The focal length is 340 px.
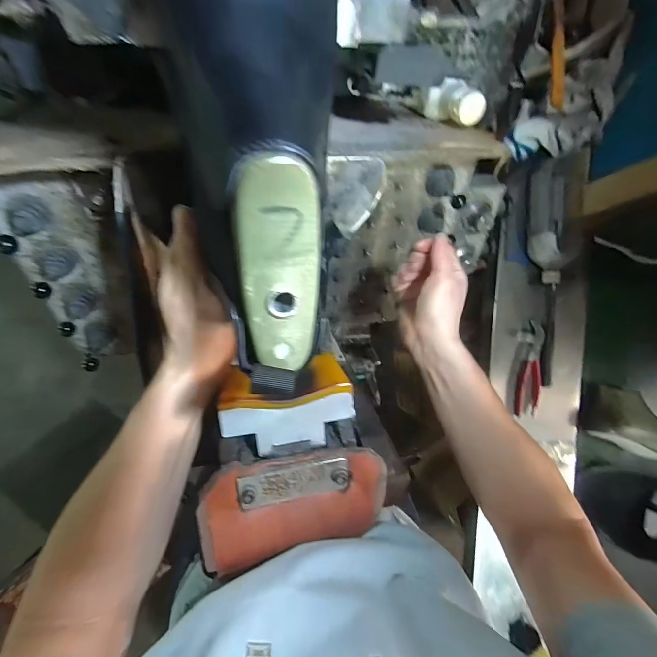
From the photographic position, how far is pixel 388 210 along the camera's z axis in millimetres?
545

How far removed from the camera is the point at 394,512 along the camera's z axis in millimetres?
430

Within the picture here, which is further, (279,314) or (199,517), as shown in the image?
(199,517)

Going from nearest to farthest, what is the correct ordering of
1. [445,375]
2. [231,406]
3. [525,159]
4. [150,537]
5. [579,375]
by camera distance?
[231,406] → [150,537] → [445,375] → [525,159] → [579,375]

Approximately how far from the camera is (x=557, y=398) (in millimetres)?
726

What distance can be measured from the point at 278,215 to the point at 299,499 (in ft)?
0.73

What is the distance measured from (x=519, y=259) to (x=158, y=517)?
29.12 inches

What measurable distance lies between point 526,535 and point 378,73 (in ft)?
1.56

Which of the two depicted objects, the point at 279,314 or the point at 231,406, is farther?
the point at 231,406

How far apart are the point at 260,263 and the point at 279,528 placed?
0.710ft

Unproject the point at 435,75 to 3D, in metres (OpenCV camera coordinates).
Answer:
(0.112, -0.264, 0.354)

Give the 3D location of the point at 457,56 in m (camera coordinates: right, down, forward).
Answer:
(0.236, -0.496, 0.619)

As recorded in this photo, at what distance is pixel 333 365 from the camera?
0.28 meters

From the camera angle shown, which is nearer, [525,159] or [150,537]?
[150,537]

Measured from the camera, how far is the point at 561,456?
2.464ft

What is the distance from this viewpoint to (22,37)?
11.05 inches

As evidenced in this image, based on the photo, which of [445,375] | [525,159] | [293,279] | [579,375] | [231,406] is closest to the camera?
[293,279]

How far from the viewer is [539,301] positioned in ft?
2.35

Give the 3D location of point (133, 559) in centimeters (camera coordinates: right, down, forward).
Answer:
(-14.9, 17.6, 25.8)

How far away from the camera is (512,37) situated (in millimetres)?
619

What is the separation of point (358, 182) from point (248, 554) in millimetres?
371

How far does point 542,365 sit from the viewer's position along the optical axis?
718mm

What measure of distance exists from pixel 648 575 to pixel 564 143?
1.22 meters
